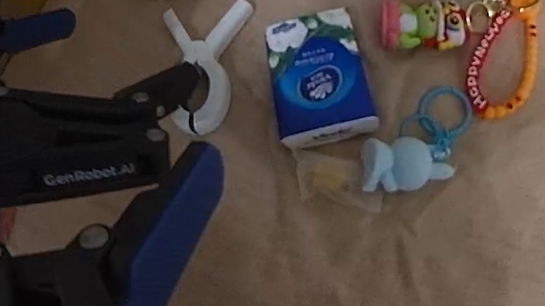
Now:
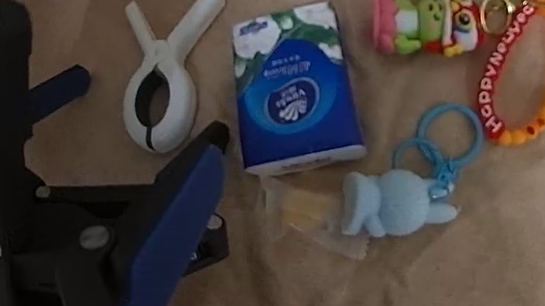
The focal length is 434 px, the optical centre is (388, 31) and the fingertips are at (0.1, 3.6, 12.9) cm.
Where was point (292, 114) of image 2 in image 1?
[320, 93]
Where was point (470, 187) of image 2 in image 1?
[463, 152]
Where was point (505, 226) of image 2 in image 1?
[494, 183]
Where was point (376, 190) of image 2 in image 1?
[390, 152]
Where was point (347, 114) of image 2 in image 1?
[364, 93]
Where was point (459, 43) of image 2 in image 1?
[450, 40]
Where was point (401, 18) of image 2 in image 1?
[403, 20]
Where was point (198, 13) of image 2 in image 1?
[233, 18]
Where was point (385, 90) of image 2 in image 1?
[392, 78]
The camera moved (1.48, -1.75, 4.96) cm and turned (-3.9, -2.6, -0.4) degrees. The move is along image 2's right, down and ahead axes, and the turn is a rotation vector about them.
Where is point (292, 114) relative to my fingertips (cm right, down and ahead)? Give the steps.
Same point in image 1: (320, 93)
Lens distortion: small
Without the rotation = (320, 93) rotated by (3.9, 2.6, 0.4) degrees = (340, 62)
Parallax in y = 62 − 114 = -52 px
Pixels from centre = 62 − 31 = 31 px
Depth = (focal length × move down − pixels from centre × move ahead) ÷ parallax = (434 × (-1.75) − 31 × 4.96) ÷ (-52) = (-759.5 − 153.76) ÷ (-52) = -913.26 ÷ (-52) = 17.6 cm
Right of the camera ≈ -4.0 cm
Down from the camera ≈ 3.5 cm
From the fingertips = (right, down, depth) − fingertips = (-4.0, 3.5, 17.6) − (0.1, 3.6, 12.9) = (-4.1, -0.1, 4.7) cm
Between the fingers? no
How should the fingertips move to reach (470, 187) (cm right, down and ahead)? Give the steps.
Same point in image 1: (463, 152)
Lens distortion: small
Without the rotation = (463, 152) rotated by (3.9, 2.6, 0.4) degrees = (481, 122)
Parallax in y = 122 − 187 = -65 px
Pixels from centre = 122 − 31 = 91 px
Depth = (focal length × move down − pixels from centre × move ahead) ÷ parallax = (434 × (-1.75) − 91 × 4.96) ÷ (-65) = (-759.5 − 451.36) ÷ (-65) = -1210.86 ÷ (-65) = 18.6 cm
Right of the camera ≈ 3.8 cm
Down from the camera ≈ 7.1 cm
From the fingertips = (right, down, depth) − fingertips = (3.8, 7.1, 18.6) − (0.1, 3.6, 12.9) = (3.7, 3.5, 5.7) cm
Between the fingers? no
